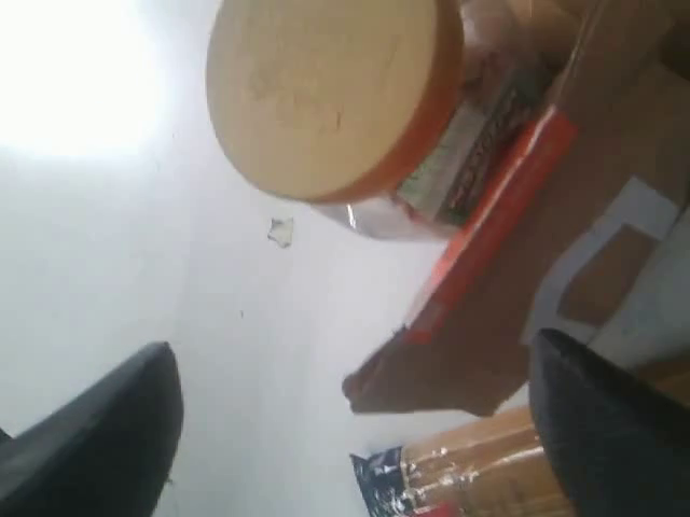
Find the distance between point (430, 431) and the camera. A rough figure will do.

About 30 cm.

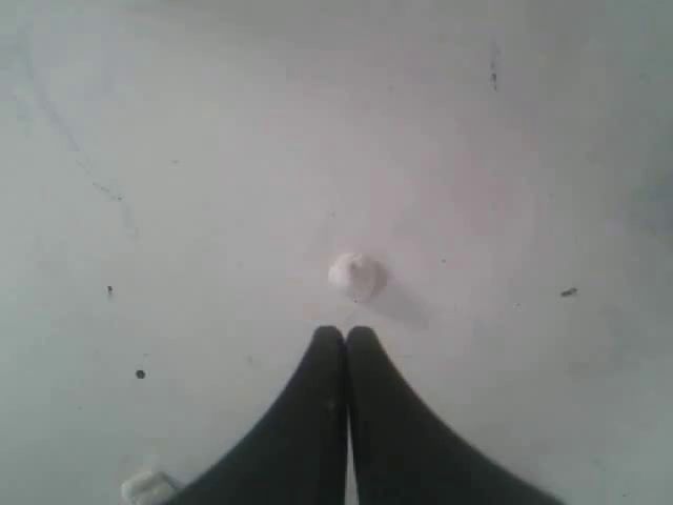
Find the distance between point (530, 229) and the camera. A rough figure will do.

About 23 cm.

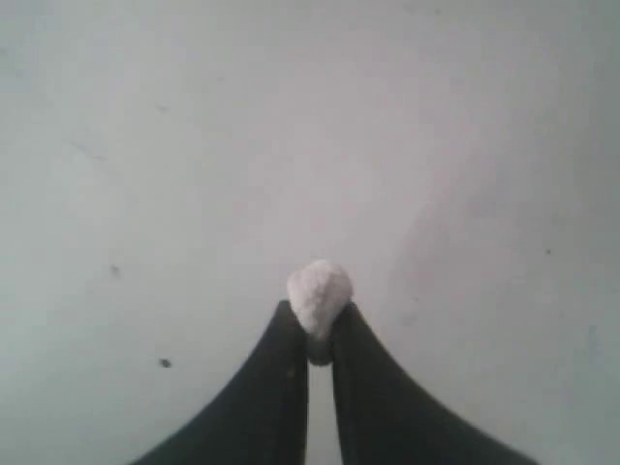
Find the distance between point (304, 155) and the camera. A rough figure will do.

About 15 cm.

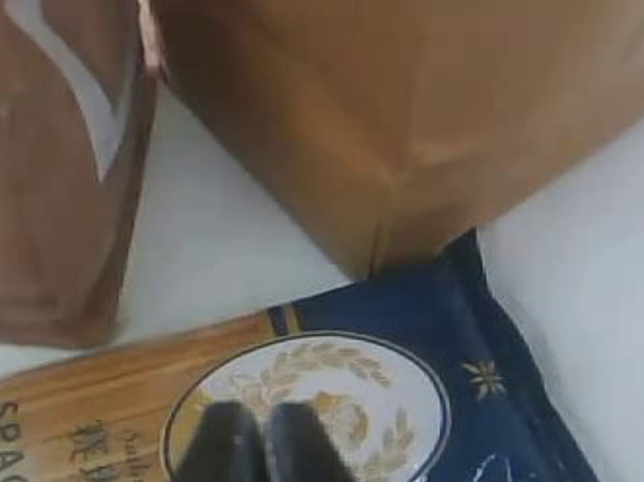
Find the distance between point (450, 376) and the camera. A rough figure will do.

About 26 cm.

